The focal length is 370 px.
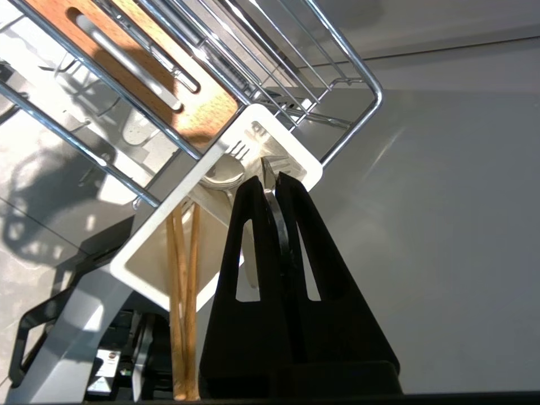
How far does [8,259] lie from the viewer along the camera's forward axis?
788mm

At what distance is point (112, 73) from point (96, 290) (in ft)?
1.656

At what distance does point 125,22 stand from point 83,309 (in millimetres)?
561

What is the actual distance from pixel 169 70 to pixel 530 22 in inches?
9.91

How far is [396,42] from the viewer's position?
1.281 feet

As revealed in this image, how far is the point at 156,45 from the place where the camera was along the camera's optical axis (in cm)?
22.6

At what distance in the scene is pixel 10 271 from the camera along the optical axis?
0.797m

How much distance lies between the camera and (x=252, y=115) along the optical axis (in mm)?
221

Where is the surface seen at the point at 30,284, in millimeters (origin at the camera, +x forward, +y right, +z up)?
(819, -573, -195)

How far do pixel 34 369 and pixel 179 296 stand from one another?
1.997 ft

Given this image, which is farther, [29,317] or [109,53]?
[29,317]

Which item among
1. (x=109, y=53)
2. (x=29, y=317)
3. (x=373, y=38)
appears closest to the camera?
(x=109, y=53)

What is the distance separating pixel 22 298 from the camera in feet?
2.705

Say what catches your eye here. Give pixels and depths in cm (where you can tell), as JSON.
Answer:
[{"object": "fork", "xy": [277, 225]}, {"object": "pull-out dish rack", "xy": [351, 79]}, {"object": "chopsticks", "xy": [182, 292], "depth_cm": 24.4}]

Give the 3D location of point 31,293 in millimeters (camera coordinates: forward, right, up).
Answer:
(828, -575, -220)

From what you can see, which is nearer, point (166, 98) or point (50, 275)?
point (166, 98)

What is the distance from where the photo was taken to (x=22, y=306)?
2.724 feet

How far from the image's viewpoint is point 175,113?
9.52 inches
